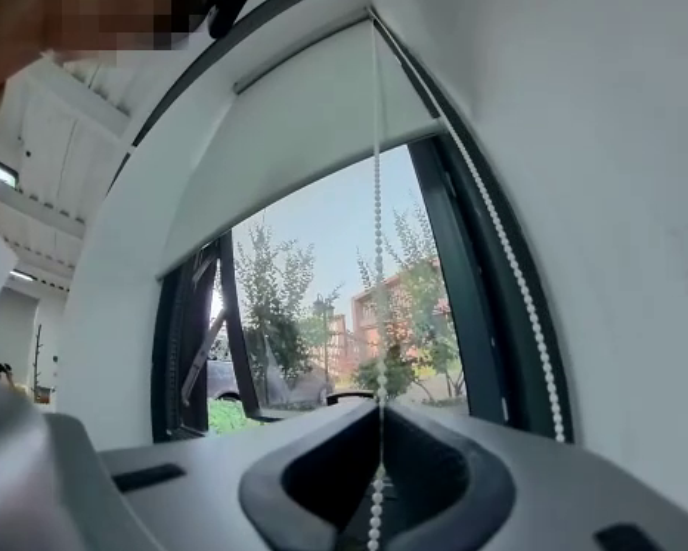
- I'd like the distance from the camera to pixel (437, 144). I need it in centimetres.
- Around 28.5 centimetres.
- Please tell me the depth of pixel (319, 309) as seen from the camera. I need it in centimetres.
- Around 54.2 centimetres.
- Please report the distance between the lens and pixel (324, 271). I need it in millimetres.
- Around 550 millimetres.
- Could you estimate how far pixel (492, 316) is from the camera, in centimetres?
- Around 19.0 centimetres.
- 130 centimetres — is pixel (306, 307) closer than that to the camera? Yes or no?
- Yes.
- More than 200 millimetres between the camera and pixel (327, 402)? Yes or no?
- Yes.
